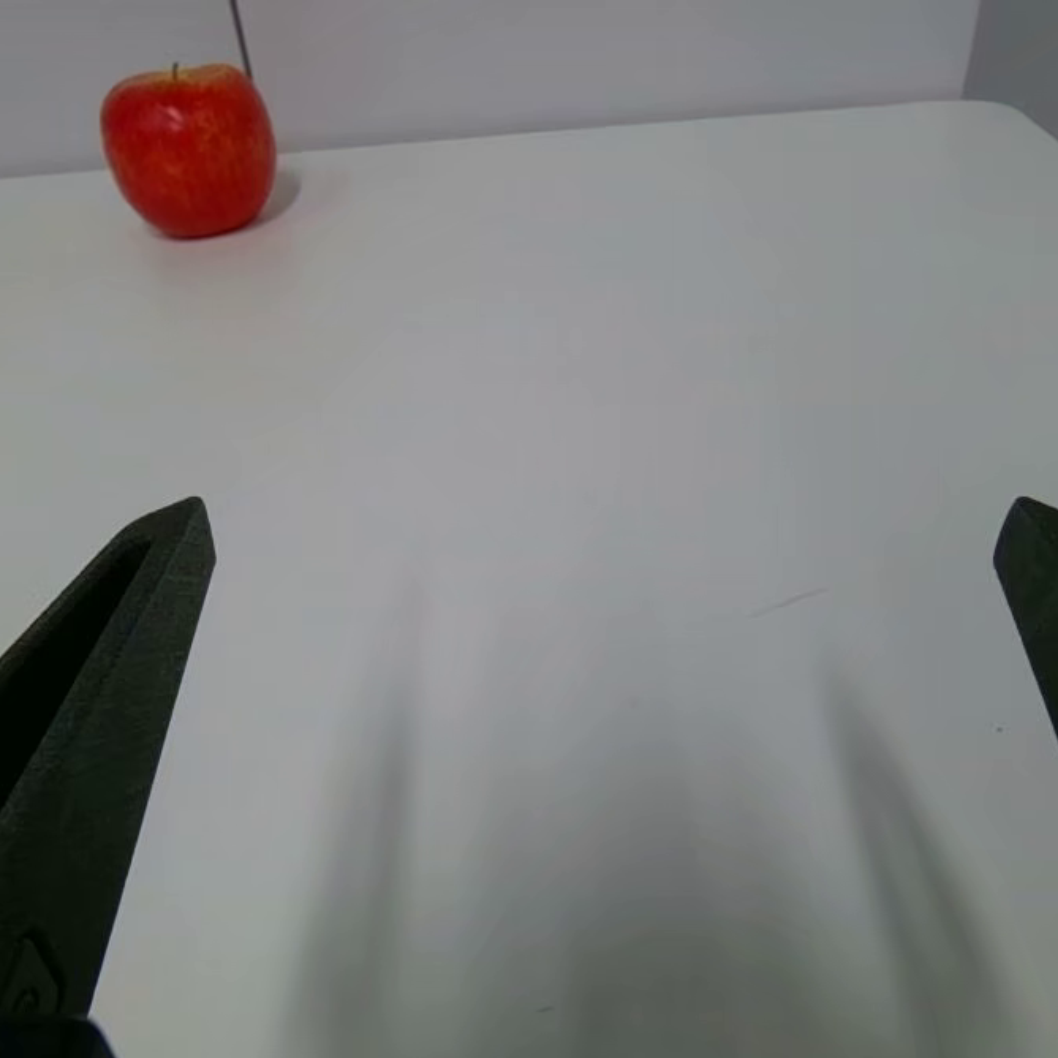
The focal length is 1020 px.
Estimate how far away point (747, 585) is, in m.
0.26
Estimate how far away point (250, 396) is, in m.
0.37
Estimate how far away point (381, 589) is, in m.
0.27
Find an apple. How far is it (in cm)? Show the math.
Location: (192, 152)
Edges: (171, 70), (211, 234)
Span in the image = sqrt((211 - 171)^2 + (234 - 70)^2) = 169 px
True span ≈ 7.3 cm
Depth = focal length * true span / span in the image = 1020 * 7.3 / 169 = 44.1 cm
